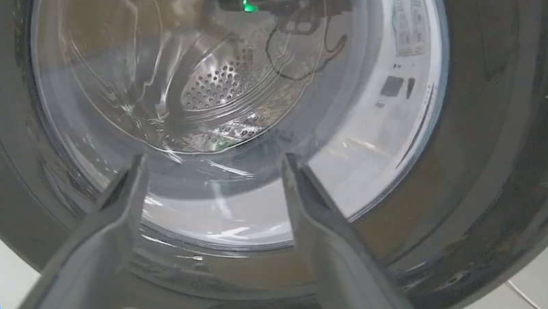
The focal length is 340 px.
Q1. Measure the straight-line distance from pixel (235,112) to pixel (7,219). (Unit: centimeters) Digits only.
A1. 25.2

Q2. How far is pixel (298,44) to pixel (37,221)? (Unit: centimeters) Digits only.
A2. 31.4

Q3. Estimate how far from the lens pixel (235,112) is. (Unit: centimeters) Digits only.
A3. 37.0

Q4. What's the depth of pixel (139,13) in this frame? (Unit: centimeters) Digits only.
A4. 28.8

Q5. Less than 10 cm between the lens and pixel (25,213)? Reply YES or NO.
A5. NO.

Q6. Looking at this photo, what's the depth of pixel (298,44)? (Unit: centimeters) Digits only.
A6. 34.7

